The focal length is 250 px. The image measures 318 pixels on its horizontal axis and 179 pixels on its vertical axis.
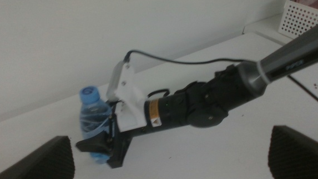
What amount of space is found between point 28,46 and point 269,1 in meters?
0.909

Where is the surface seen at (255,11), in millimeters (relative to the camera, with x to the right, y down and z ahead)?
(387, -313, 1009)

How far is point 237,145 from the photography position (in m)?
0.543

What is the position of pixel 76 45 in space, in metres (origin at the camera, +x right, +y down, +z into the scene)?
(-0.214, -0.114, 0.653)

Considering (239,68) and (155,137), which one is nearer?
(239,68)

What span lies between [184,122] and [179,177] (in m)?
0.144

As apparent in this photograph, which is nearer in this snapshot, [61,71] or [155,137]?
[155,137]

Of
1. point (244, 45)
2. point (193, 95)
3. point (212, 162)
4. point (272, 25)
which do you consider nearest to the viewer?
point (193, 95)

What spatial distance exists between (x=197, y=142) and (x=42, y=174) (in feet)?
1.551

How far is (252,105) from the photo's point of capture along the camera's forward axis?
2.107 ft

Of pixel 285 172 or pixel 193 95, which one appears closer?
pixel 285 172

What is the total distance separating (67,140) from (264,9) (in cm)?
109.3

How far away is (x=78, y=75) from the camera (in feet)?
2.318

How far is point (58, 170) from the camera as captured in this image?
0.108 meters

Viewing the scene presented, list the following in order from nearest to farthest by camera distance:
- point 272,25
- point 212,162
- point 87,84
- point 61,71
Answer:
point 212,162, point 61,71, point 87,84, point 272,25

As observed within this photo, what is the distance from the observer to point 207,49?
0.833 meters

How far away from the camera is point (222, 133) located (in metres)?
0.567

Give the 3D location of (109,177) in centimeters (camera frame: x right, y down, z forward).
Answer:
(-9.3, 16.5, 47.5)

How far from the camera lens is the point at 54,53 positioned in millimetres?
632

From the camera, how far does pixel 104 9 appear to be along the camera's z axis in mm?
643

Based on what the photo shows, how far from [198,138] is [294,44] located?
0.306m

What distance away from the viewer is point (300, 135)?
10.1cm

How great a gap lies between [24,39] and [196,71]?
17.80 inches
